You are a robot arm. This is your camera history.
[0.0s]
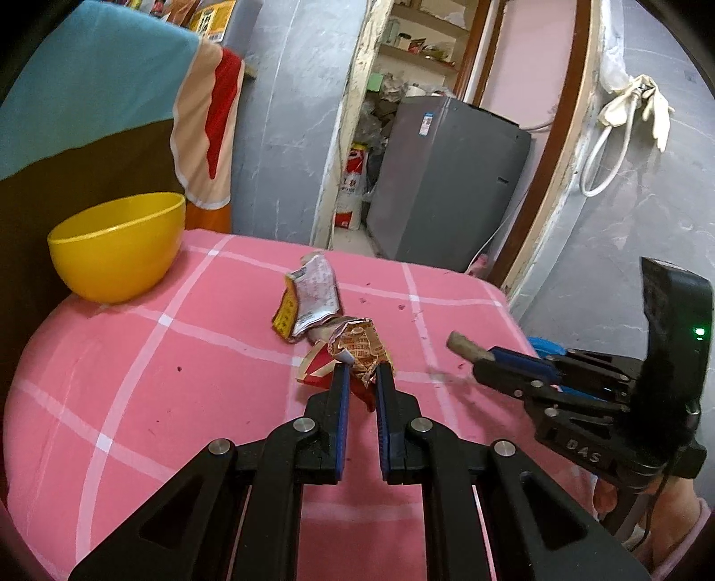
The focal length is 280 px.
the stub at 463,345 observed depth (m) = 0.173
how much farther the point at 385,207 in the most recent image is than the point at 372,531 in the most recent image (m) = 1.173
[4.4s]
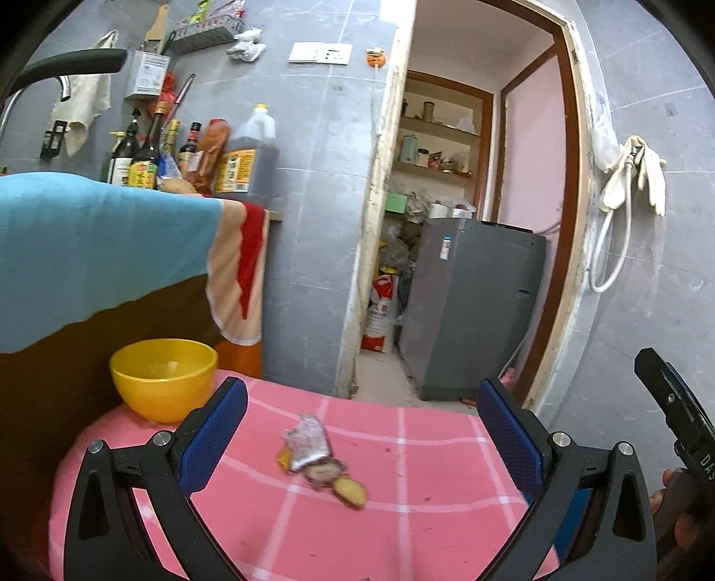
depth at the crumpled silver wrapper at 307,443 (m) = 0.229
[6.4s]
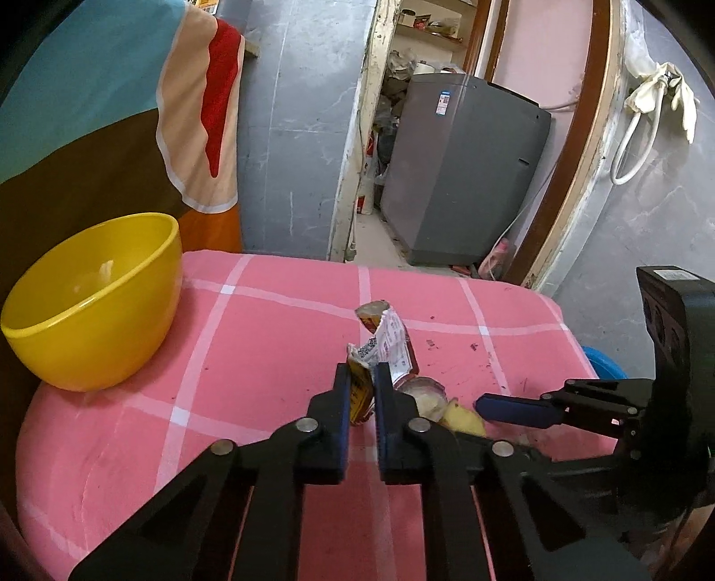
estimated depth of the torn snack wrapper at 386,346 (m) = 0.126
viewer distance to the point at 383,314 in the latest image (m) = 0.132
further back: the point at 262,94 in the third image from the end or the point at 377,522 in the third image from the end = point at 262,94 in the third image from the end
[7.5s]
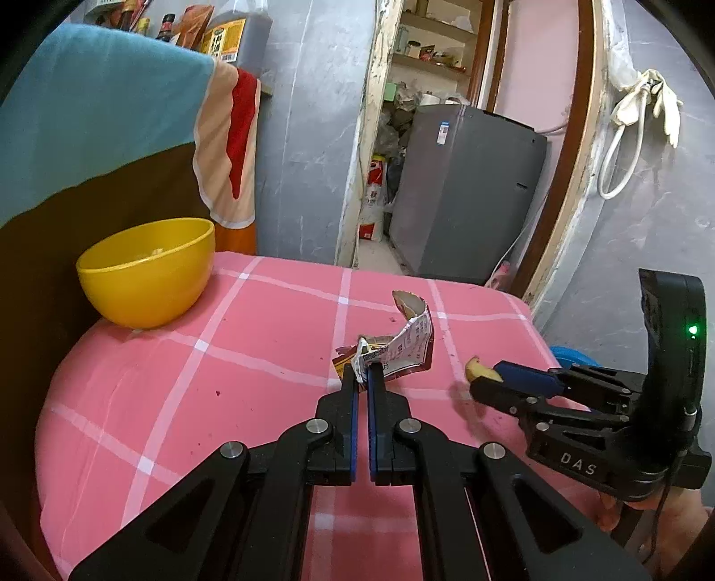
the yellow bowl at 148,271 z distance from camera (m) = 0.139
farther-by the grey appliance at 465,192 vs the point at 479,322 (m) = 0.693
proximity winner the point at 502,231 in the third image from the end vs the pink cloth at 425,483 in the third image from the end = pink cloth at 425,483 in the third image from the end
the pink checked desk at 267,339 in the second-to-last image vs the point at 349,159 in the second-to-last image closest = pink checked desk at 267,339 in the second-to-last image
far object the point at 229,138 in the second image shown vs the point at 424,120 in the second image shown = point at 424,120 in the second image shown
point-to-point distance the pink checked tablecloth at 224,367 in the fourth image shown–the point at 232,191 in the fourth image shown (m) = 0.336
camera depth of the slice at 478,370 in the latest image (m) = 0.172
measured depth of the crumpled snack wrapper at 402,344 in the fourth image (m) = 0.122
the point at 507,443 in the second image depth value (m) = 0.074
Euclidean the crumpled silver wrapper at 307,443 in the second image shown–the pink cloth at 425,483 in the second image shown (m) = 0.129
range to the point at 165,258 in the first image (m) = 0.174
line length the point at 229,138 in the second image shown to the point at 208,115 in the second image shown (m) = 0.240
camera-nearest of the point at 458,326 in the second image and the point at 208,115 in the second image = point at 208,115 in the second image
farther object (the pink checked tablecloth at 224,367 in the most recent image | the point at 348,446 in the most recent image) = pink checked tablecloth at 224,367 in the most recent image
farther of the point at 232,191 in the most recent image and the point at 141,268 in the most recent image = point at 232,191 in the most recent image
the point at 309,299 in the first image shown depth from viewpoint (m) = 0.183
